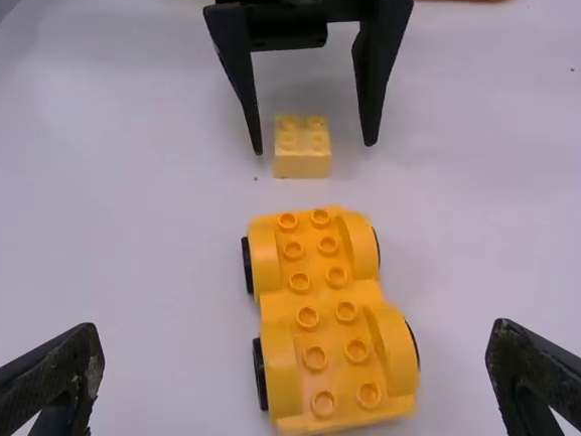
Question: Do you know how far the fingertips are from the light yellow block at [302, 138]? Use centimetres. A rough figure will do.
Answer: 16 cm

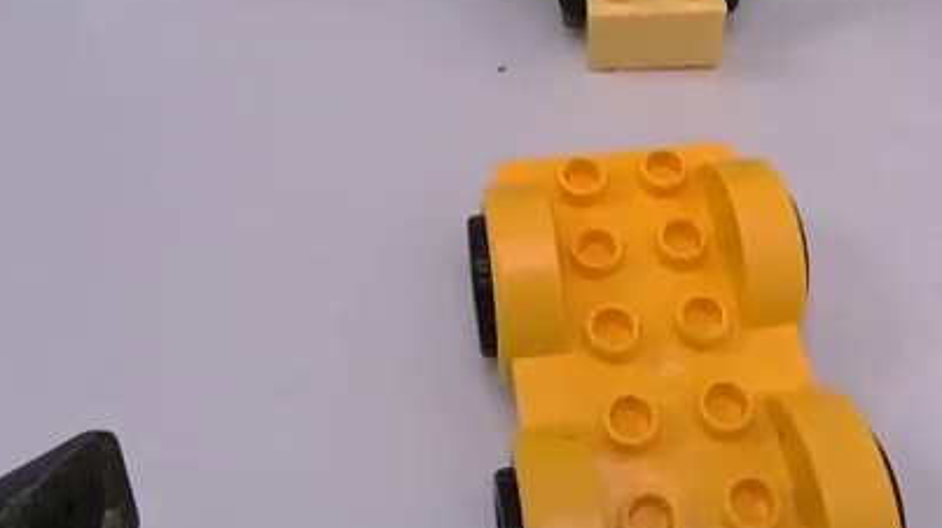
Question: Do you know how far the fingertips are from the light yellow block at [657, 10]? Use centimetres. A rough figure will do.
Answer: 14 cm

